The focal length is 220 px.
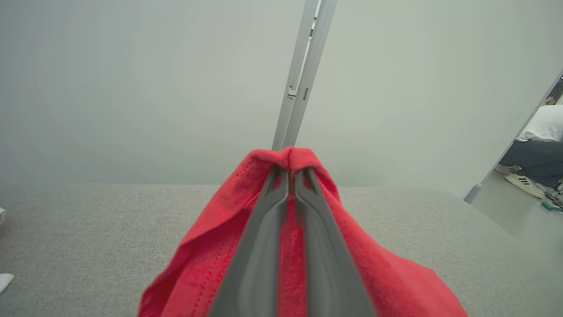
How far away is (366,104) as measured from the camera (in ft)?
2.195

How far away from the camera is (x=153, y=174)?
0.609 meters

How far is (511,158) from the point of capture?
1814 mm

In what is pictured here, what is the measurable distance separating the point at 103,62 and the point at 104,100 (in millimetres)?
88

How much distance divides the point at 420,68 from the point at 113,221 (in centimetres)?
81.5

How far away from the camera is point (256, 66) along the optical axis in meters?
0.538

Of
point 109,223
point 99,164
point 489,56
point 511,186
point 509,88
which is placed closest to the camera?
point 109,223

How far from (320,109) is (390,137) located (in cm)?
29.3

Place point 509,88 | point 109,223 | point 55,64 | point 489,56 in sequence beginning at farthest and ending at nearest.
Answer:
point 509,88 > point 489,56 > point 55,64 > point 109,223

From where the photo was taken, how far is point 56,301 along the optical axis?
176mm

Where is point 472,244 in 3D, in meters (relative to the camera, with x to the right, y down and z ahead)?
(0.354, 0.174, 0.382)

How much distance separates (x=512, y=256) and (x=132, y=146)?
2.879 ft

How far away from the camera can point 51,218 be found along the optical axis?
24.8cm

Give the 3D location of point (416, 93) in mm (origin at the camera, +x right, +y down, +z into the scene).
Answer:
(436, -185, 683)

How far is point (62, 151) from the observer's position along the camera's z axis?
1.690 ft

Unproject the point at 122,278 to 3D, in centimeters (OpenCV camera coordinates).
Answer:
(-16.0, 12.9, 20.7)

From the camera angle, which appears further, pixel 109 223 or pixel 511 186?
pixel 511 186

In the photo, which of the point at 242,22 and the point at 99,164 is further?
the point at 99,164

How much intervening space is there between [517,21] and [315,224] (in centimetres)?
101.5

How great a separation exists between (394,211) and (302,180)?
0.412 metres

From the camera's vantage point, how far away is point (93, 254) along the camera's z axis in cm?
22.1

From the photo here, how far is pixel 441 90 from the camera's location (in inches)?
27.44

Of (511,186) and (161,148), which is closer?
(161,148)
